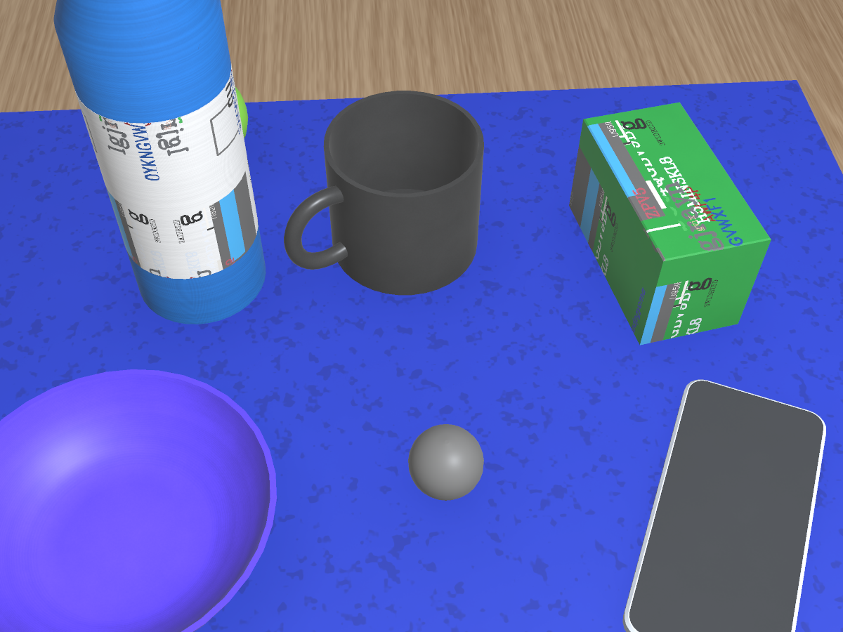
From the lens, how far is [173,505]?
511 millimetres

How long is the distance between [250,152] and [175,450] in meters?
0.241

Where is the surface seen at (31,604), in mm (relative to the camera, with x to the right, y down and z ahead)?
(-181, 134, 471)

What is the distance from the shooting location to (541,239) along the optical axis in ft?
2.082

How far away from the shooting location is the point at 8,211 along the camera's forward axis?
648 millimetres

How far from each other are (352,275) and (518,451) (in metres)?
0.152

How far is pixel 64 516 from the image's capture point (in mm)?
506

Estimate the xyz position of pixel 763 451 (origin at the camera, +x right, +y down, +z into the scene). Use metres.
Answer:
(0.178, 0.071, 0.528)

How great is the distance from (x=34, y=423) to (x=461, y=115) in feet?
0.946

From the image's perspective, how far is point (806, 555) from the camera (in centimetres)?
49.3

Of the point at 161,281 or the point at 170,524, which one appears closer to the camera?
the point at 170,524

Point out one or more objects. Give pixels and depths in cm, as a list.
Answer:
- mug [397, 224]: 55.8 cm
- ball [445, 462]: 49.1 cm

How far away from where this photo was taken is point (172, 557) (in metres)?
0.493

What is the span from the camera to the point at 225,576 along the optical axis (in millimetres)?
474

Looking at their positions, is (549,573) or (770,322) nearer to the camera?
(549,573)

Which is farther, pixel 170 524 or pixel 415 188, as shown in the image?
pixel 415 188

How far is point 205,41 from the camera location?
18.18 inches

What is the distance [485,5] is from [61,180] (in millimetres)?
1386
